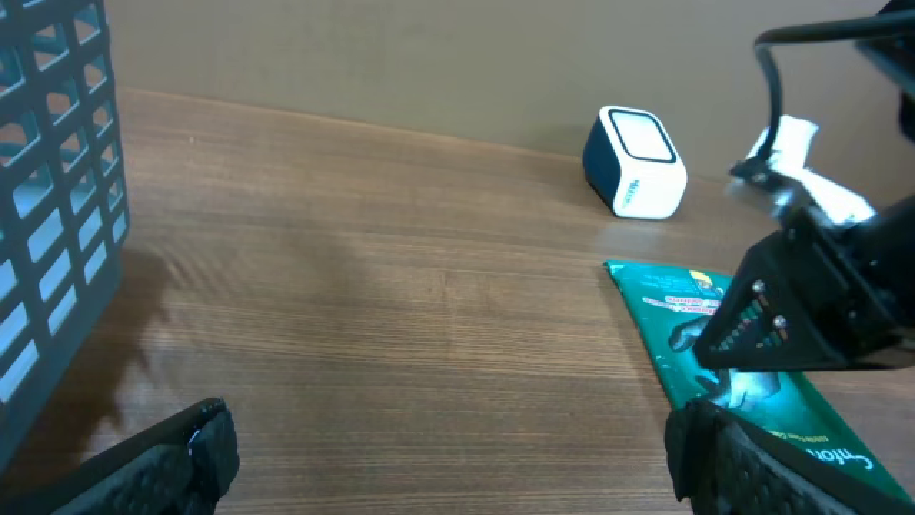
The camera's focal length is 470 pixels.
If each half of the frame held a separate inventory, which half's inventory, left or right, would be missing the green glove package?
Left.
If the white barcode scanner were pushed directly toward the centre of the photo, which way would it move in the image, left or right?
Left.
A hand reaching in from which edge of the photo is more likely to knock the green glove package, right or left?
Right.
